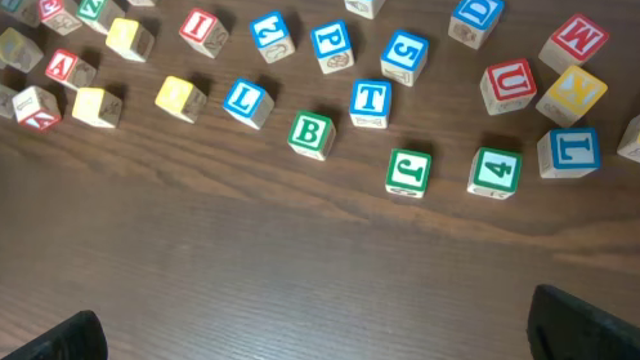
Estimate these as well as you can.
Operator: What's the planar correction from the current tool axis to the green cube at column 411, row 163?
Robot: 82 millimeters to the right, 50 millimeters down
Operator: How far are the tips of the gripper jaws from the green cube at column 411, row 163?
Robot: 245 millimeters
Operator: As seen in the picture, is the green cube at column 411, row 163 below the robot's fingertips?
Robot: no
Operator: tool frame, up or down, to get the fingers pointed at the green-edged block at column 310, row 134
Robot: down
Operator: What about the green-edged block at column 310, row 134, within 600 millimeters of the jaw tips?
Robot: yes
